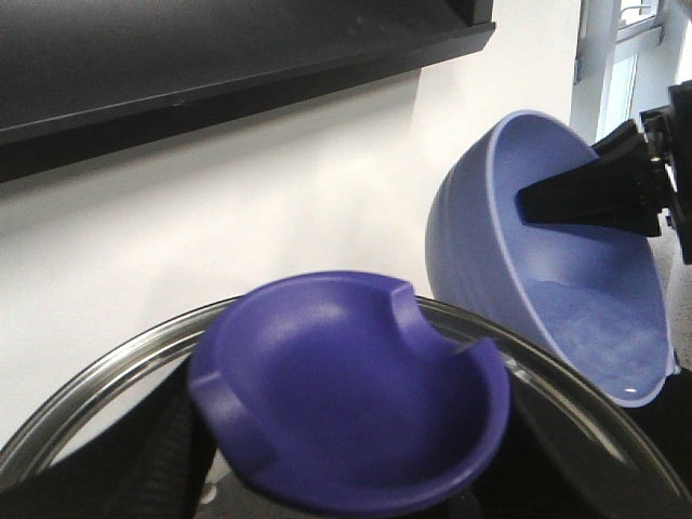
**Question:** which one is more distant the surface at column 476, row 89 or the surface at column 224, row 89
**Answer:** the surface at column 476, row 89

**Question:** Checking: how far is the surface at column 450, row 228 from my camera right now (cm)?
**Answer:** 23.4 cm

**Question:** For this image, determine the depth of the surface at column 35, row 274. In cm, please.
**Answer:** 30.1 cm

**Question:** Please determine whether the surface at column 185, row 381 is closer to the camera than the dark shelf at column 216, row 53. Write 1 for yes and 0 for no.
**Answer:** 1

